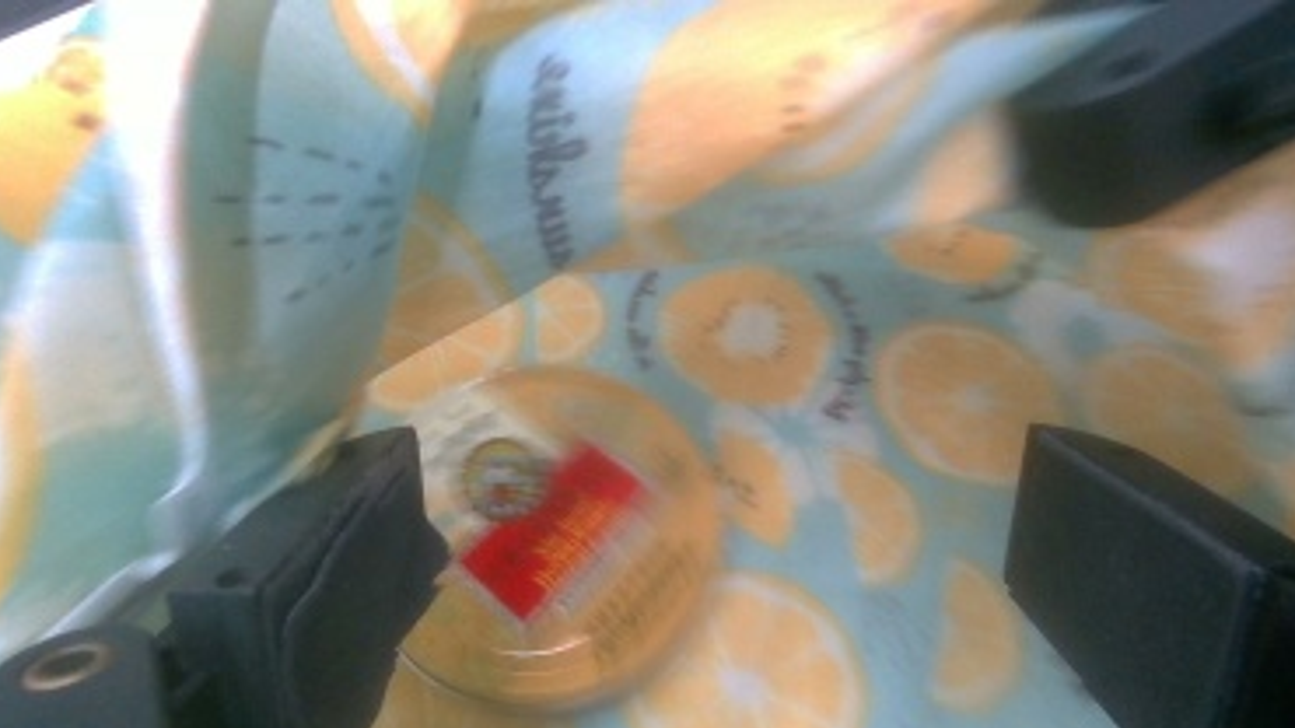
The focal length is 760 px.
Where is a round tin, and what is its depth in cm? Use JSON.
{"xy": [558, 526], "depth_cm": 16.9}
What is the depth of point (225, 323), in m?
0.073
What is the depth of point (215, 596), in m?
0.063
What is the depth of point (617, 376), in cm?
19.2
